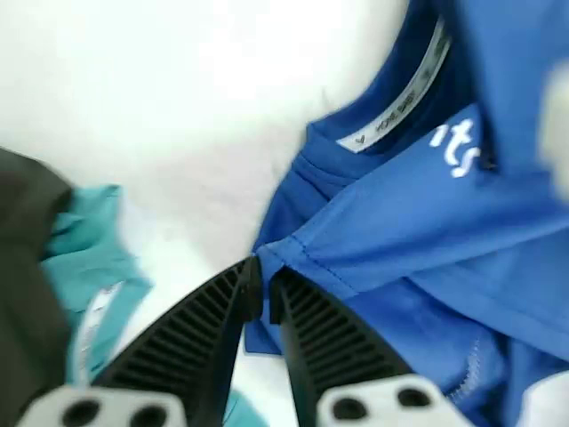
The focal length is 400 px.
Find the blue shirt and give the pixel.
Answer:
(427, 231)

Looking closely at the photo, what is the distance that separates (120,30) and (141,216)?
105 mm

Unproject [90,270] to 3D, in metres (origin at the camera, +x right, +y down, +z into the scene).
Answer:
(-0.106, 0.032, 0.221)

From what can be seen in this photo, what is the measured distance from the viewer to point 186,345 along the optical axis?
92mm

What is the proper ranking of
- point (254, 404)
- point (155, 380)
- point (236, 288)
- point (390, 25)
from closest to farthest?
point (155, 380)
point (236, 288)
point (390, 25)
point (254, 404)

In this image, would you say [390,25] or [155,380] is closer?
[155,380]

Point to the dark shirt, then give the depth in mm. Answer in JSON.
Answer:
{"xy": [22, 268], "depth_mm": 212}

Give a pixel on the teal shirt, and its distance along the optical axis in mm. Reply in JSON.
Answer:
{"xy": [90, 250], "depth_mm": 212}

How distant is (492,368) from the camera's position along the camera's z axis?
218 mm

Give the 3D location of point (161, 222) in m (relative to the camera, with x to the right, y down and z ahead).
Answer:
(-0.073, 0.006, 0.240)

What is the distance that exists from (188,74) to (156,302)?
0.451ft

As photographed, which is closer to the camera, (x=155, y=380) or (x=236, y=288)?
(x=155, y=380)

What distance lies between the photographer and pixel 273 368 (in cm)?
24.9

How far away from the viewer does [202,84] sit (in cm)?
22.4

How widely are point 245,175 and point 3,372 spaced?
0.161 m

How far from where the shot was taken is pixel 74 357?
240mm

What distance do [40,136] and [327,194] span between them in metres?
0.172

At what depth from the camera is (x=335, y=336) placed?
0.316 feet

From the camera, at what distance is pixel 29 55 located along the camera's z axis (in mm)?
231

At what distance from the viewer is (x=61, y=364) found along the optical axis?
0.235m
